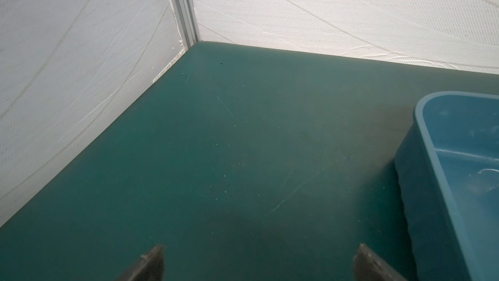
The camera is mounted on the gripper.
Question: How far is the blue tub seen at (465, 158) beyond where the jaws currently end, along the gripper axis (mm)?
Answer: approx. 115 millimeters

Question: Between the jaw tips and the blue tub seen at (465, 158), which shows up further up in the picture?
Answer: the blue tub seen at (465, 158)

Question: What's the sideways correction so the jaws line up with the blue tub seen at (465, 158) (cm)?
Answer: right 22.5 centimeters

